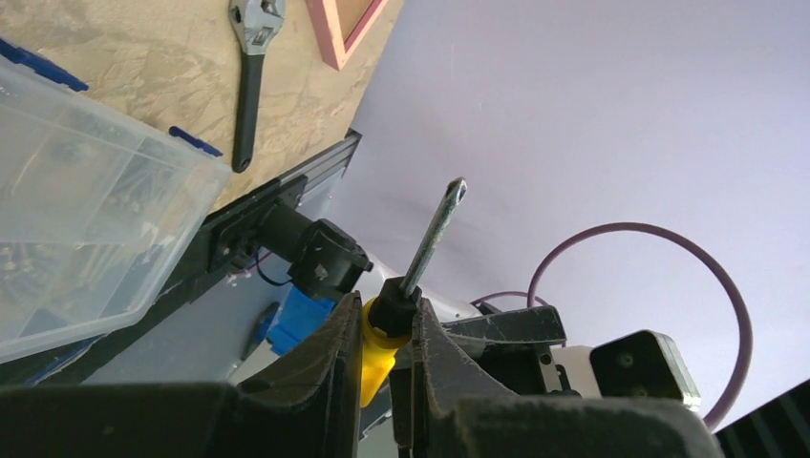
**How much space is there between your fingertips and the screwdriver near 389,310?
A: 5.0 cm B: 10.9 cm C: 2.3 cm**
C

